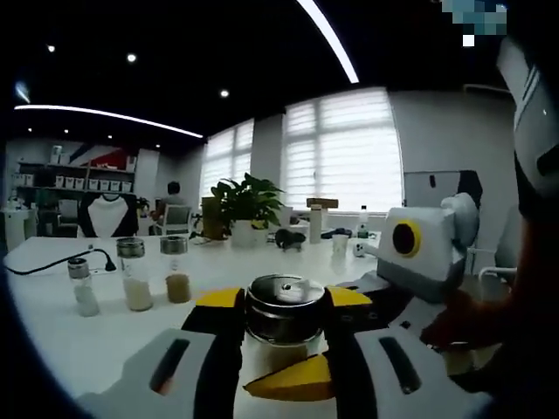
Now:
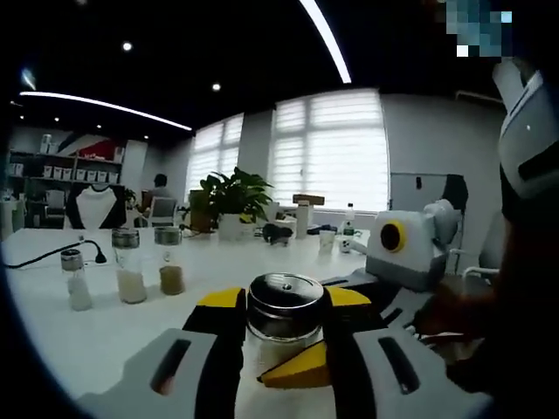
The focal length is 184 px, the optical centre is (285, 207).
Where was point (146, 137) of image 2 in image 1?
[157, 146]
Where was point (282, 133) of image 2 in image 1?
[293, 137]
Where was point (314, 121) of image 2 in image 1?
[324, 123]
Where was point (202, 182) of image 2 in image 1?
[212, 189]
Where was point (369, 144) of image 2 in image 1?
[381, 144]
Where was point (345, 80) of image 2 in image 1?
[353, 80]
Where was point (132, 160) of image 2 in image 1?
[144, 168]
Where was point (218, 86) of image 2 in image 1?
[226, 93]
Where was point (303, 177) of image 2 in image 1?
[316, 180]
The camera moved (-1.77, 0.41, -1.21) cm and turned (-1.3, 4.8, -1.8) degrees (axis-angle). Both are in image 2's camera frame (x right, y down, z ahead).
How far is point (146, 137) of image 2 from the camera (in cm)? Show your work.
In image 1: (157, 146)
Lens distortion: too large to triangulate
Depth by eye ~ 366.8 cm
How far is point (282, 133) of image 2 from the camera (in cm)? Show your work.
In image 1: (293, 137)
Lens distortion: small
Corrected for the turn = (293, 137) rotated by (1.3, -4.8, 1.8) degrees = (280, 132)
Disparity in x = 280 - 282 = -2 px, too small to triangulate
Depth by eye ~ 268.1 cm
